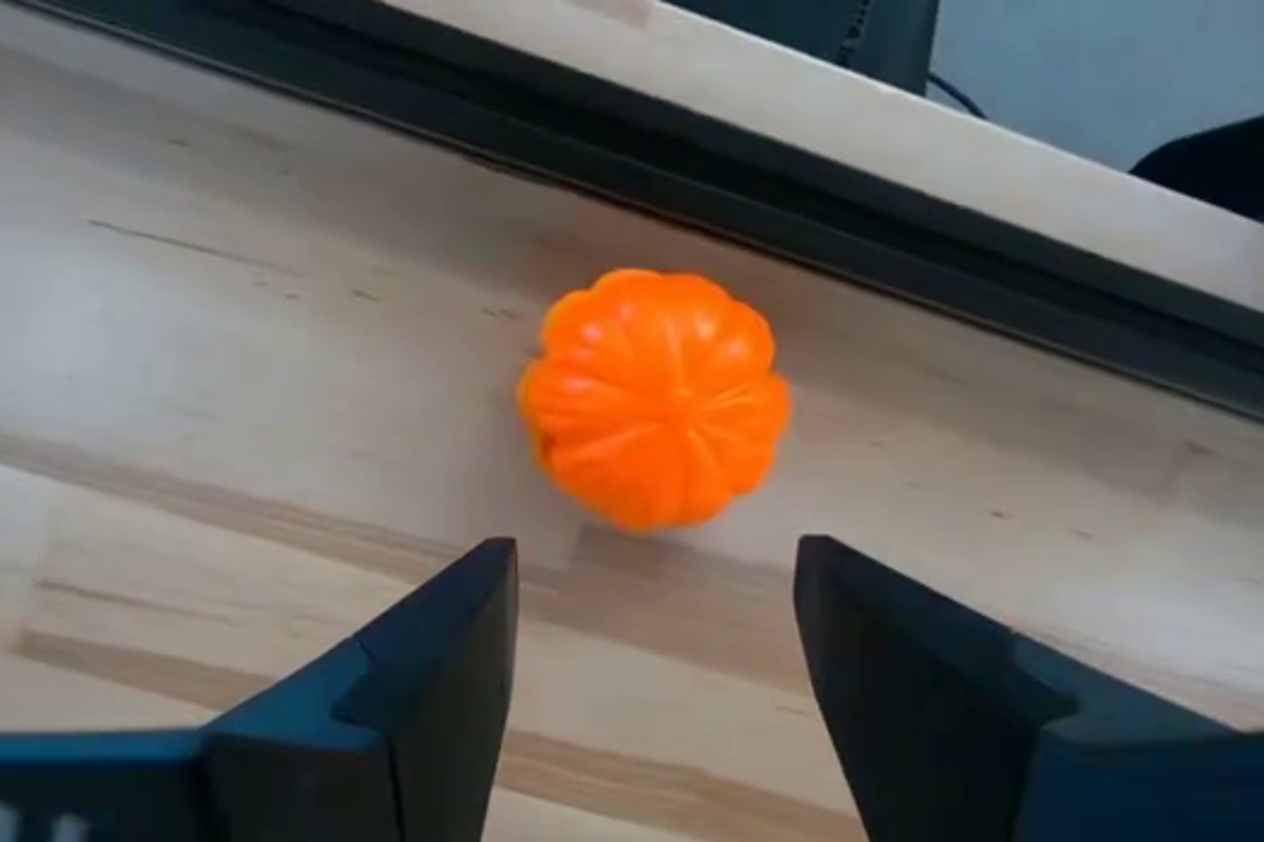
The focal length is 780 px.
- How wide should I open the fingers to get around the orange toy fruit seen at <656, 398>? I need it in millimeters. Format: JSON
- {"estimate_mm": 53}
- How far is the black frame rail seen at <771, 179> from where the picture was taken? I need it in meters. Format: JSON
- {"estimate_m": 0.170}
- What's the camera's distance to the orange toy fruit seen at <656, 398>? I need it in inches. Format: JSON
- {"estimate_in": 5.7}
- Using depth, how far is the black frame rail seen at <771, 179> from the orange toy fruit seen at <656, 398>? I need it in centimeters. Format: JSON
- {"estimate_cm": 6.2}
